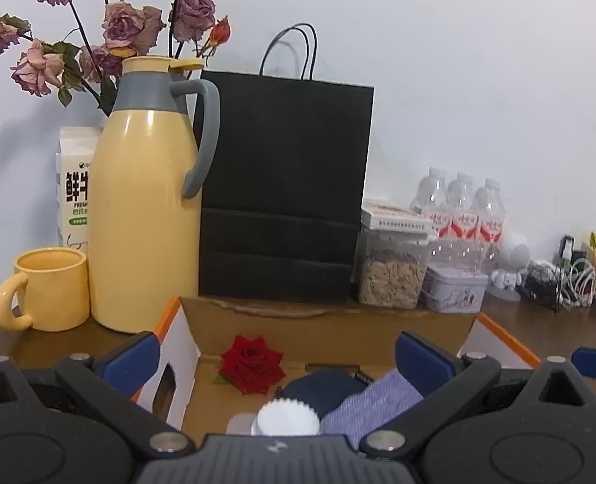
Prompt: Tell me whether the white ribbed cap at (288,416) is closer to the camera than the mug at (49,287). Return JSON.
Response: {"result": true}

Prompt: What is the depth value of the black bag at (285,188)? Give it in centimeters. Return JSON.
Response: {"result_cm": 52.4}

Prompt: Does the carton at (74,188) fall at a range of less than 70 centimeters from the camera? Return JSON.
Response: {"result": true}

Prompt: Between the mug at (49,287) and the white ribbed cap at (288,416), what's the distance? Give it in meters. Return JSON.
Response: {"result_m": 0.308}

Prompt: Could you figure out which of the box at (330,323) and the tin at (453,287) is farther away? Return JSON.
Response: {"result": "tin"}

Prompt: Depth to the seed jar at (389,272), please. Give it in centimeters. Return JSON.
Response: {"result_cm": 55.0}

